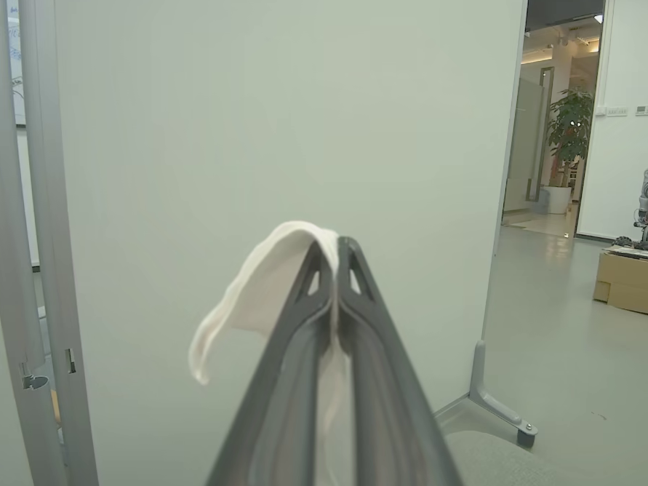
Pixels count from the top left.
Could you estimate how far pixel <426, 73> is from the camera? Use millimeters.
roughly 716 millimeters

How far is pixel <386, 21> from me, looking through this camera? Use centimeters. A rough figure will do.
roughly 63 centimeters

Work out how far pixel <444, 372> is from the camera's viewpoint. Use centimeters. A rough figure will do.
roughly 99 centimeters

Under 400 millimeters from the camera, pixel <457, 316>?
nope

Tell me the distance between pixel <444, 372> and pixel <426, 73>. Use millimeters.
roughly 768 millimeters

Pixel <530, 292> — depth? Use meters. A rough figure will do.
roughly 2.31 meters

